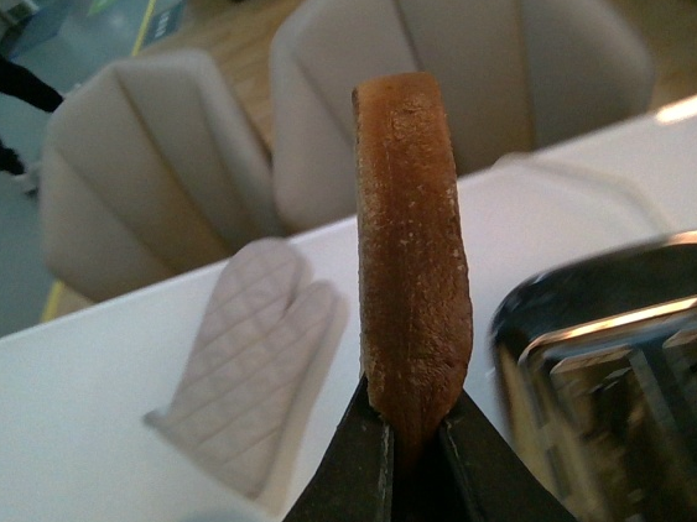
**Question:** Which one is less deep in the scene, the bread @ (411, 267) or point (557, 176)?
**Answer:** the bread @ (411, 267)

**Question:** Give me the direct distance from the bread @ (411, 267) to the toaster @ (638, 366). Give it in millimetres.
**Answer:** 200 mm

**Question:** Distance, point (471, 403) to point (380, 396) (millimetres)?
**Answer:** 16 mm

